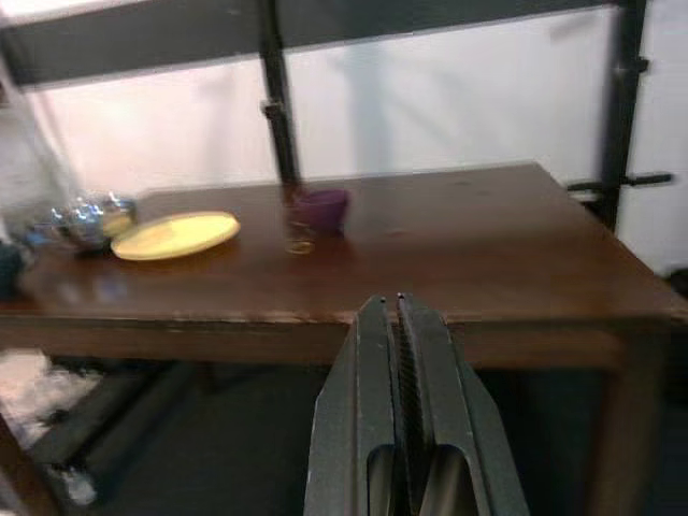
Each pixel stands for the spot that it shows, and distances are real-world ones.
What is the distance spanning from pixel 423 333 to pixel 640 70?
112.8 centimetres

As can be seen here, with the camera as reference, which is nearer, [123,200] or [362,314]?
[362,314]

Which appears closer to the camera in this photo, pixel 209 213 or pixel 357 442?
pixel 357 442

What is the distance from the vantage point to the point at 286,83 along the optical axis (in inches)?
44.41

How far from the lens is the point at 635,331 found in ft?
1.256

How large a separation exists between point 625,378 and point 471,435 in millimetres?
417

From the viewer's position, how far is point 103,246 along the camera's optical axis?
0.721 m

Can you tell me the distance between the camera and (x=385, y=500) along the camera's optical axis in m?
0.065

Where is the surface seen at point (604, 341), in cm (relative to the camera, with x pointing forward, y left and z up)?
(39.1, -23.6, -7.9)

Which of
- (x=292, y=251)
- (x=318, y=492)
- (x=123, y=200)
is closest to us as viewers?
(x=318, y=492)

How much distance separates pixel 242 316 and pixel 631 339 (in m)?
0.377

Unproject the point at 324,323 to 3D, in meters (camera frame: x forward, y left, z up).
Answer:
(0.439, 0.020, -0.070)

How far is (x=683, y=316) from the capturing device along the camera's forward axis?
375mm

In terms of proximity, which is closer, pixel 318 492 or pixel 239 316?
pixel 318 492

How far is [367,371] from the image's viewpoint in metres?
0.078

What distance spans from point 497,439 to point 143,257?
684mm

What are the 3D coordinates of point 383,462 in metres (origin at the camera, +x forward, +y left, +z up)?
(0.065, -0.006, -0.031)

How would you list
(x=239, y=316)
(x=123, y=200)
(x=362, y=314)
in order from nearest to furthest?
1. (x=362, y=314)
2. (x=239, y=316)
3. (x=123, y=200)

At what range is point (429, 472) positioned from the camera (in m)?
0.067

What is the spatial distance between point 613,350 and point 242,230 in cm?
56.3

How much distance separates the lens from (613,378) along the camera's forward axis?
0.406 meters

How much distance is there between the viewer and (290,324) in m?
0.449

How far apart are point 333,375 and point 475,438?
0.092 feet
